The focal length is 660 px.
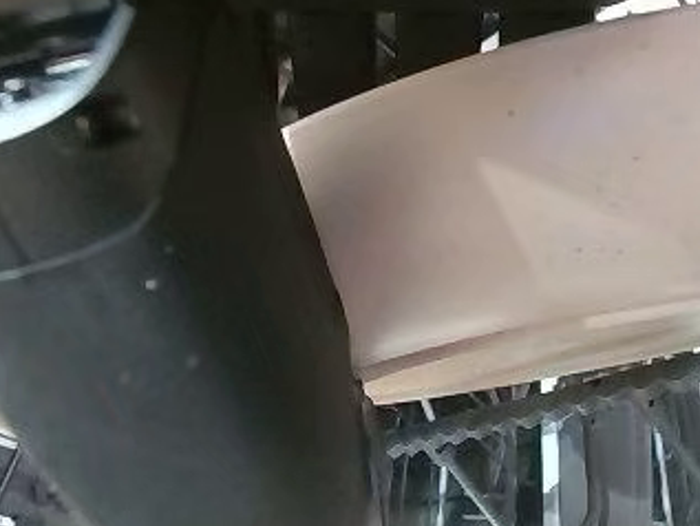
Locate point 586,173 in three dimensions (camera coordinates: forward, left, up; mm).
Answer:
(84, -30, 11)

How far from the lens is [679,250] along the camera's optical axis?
8.9 cm

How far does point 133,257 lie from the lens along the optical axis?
58 millimetres

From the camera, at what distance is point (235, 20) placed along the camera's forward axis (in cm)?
6.3

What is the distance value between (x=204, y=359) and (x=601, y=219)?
0.054 metres

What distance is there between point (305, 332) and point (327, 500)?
0.082 feet

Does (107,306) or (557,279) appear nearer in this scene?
(107,306)

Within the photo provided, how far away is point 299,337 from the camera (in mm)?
71

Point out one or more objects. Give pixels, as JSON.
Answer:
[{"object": "plate", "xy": [672, 208]}]

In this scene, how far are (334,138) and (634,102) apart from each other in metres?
0.039

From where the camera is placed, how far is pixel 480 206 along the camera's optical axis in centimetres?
8.3

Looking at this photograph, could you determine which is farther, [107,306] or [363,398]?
[363,398]

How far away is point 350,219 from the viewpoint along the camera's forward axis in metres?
0.082

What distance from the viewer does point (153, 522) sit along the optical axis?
77 millimetres

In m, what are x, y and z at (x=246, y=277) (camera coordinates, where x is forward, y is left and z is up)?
(0.065, 0.010, -0.001)

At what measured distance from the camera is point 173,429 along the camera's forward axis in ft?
0.227

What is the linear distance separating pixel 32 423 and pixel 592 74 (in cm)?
7.6
